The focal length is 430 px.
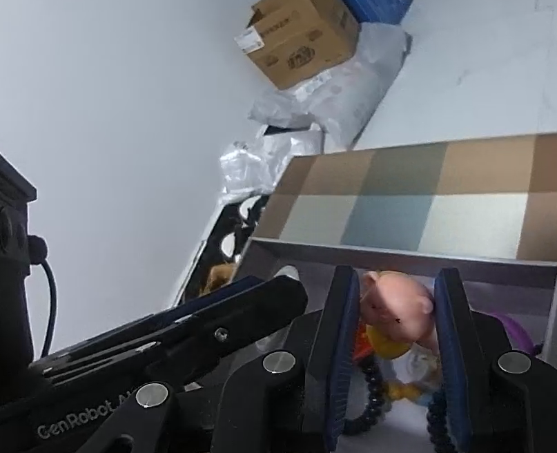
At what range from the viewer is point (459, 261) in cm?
15.6

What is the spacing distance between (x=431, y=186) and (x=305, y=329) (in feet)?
0.655

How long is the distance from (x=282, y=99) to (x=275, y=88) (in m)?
0.083

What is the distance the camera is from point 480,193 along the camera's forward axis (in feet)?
0.770

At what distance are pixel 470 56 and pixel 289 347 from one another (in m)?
1.049

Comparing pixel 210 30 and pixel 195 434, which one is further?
pixel 210 30

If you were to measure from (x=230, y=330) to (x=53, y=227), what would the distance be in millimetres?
928

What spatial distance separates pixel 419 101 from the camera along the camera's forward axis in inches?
38.16

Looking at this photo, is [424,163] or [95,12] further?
[95,12]

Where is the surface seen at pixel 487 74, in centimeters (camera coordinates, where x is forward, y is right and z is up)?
(85.3, 47.4, 35.0)

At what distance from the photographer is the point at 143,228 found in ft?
3.457

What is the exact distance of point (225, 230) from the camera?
1142 millimetres

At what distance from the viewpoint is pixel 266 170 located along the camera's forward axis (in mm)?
1104

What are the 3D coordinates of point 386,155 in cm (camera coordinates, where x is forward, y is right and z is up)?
(31.0, 8.1, 5.4)

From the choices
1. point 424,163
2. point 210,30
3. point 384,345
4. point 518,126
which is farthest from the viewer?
point 210,30

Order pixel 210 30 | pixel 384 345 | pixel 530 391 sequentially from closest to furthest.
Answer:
pixel 530 391, pixel 384 345, pixel 210 30

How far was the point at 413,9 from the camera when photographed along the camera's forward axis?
3.983 feet

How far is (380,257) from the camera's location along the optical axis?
0.192m

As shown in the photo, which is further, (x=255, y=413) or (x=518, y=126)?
(x=518, y=126)

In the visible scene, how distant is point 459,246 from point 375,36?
100.3 centimetres

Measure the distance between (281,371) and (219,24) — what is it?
1211 millimetres

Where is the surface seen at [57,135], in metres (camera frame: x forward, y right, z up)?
(0.893, -0.534, 0.185)

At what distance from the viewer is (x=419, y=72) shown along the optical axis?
40.17 inches
